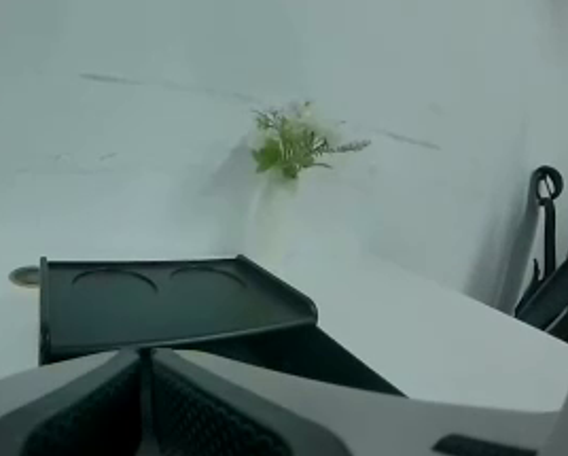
How far away from the viewer does the spot at (367, 408) sit?
1) 83 mm
2) 118 mm
=> 1)
Tell me the distance from the viewpoint to the black plastic box seen at (166, 300).
1) 2103 mm
2) 271 mm
3) 536 mm
4) 1062 mm
=> 2)
Now find how far the spot at (100, 247) is from the black plastic box seen at (166, 300).
1) 643 mm
2) 308 mm
=> 2)
